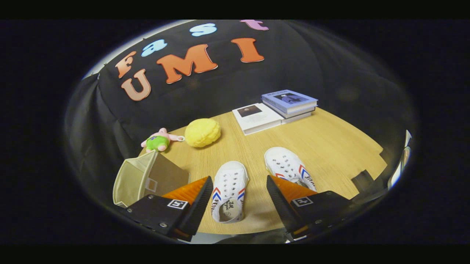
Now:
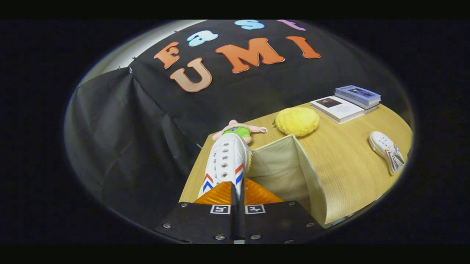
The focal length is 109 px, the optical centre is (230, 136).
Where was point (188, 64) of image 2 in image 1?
[134, 75]
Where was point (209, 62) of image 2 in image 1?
[150, 72]
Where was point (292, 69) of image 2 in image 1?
[226, 75]
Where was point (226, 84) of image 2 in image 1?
[164, 93]
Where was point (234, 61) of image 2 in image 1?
[169, 72]
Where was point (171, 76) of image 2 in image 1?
[122, 85]
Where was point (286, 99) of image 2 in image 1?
[216, 106]
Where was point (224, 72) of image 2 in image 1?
[161, 82]
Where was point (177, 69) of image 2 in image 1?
[126, 79]
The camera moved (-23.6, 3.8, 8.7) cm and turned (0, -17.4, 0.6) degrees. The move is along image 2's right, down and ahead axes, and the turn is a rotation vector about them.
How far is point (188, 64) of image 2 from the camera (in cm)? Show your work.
Match in image 1: (134, 75)
Lens distortion: too large to triangulate
Depth by eye: about 54.5 cm
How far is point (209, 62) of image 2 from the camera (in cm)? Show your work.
Match in image 1: (150, 72)
Lens distortion: too large to triangulate
Depth by eye: about 53.7 cm
